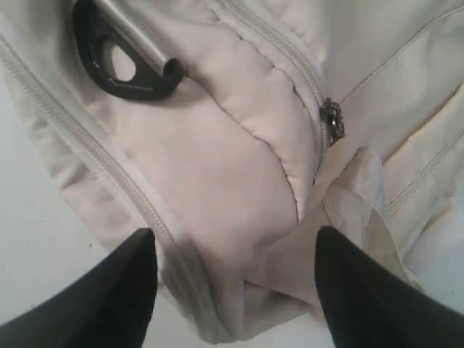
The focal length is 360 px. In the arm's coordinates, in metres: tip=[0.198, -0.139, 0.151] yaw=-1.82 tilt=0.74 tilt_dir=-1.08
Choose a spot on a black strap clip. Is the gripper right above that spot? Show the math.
Black strap clip: pixel (122, 65)
Spot straight below the gripper: (207, 246)
Offset right in the image: about -0.031 m
Offset up in the image: about 0.069 m
Image right, in the arm's axes = (cos(yaw), sin(yaw)) = (cos(-1.82), sin(-1.82)) = (-0.247, -0.969)
Image up, in the arm's axes = (-sin(yaw), cos(yaw)) = (0.969, -0.247)
Move = offset right * image right + offset up * image up = -0.031 * (-0.247, -0.969) + 0.069 * (0.969, -0.247) = (0.075, 0.013) m
Goal = tip + move = (0.198, -0.139) + (0.075, 0.013) = (0.273, -0.126) m
Distance to move = sqrt(0.075^2 + 0.013^2) = 0.076 m
Lined up (within 0.02 m)? 0.076 >= 0.02, so no
